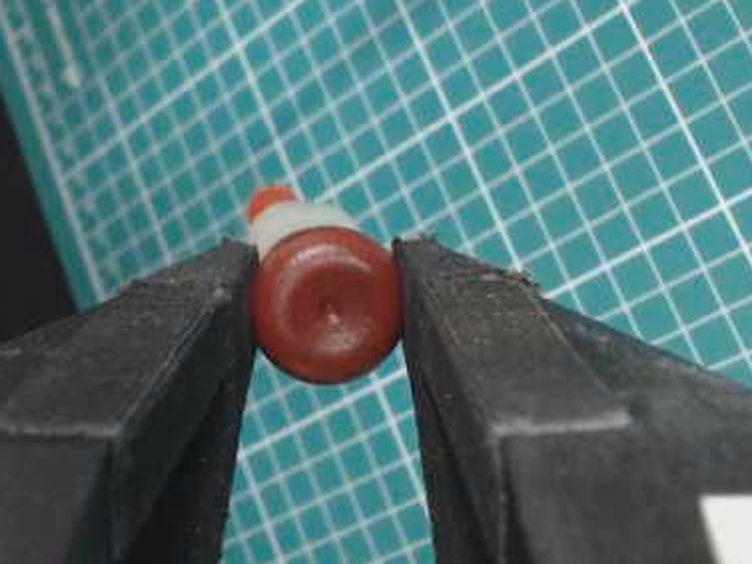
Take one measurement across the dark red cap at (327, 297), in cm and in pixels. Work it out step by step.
Physical size ≈ 1.8 cm
Edges: (327, 228), (327, 383)
Size in pixels = 383 − 228 = 155 px
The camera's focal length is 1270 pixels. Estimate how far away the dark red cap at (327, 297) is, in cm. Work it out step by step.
Distance = focal length × physical size ÷ size in pixels = 1270 × 1.8 ÷ 155 = 14.7 cm
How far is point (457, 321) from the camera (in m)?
0.112
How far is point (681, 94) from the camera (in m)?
0.272
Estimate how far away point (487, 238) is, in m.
0.299
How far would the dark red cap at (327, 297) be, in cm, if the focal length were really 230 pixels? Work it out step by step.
Distance = focal length × physical size ÷ size in pixels = 230 × 1.8 ÷ 155 = 2.7 cm
